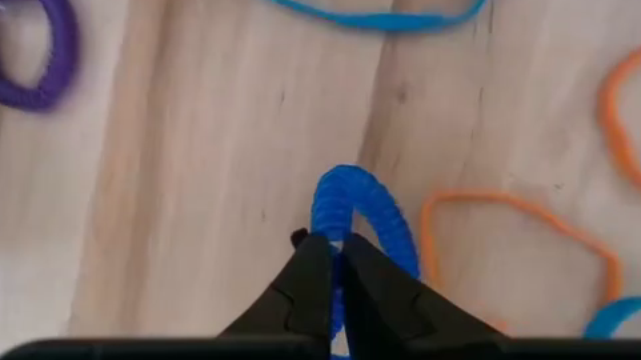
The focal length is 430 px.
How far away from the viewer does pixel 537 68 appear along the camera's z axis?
139mm

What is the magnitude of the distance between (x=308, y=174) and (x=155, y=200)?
0.058 meters

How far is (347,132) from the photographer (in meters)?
0.146

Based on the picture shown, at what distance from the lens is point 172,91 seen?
6.04 inches

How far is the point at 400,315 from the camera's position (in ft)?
0.217

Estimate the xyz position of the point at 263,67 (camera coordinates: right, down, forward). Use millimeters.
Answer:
(-20, -39, 149)

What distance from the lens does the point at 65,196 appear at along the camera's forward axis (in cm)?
15.9

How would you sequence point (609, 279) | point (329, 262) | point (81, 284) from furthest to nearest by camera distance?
point (81, 284) > point (609, 279) > point (329, 262)

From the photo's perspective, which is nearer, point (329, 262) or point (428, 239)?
point (329, 262)

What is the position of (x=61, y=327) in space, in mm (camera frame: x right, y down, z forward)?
(-100, 57, 160)

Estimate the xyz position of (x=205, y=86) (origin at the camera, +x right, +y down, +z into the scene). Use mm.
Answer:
(-41, -33, 152)

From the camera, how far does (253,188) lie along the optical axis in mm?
150

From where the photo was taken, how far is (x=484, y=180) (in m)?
0.142

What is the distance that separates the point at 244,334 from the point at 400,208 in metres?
0.093

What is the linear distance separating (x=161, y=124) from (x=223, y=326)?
0.076 m

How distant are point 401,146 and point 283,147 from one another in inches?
1.57

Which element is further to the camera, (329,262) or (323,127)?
(323,127)

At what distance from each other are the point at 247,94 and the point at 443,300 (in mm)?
104

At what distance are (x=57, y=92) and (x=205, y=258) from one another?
84 mm

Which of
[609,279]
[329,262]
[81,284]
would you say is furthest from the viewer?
[81,284]

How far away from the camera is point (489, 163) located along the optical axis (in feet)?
0.463

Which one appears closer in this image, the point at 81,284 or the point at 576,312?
the point at 576,312

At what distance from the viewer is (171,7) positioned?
0.153m
